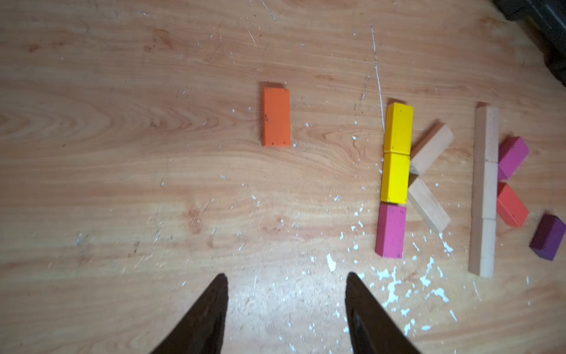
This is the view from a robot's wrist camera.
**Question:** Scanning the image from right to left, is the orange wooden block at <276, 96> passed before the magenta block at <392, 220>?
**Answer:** No.

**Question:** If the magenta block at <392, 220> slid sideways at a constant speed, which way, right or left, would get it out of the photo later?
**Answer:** Left.

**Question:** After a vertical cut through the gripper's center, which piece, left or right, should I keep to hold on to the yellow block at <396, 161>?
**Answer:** Right.

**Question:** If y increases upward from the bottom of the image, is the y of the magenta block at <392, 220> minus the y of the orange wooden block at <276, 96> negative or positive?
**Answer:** Negative.

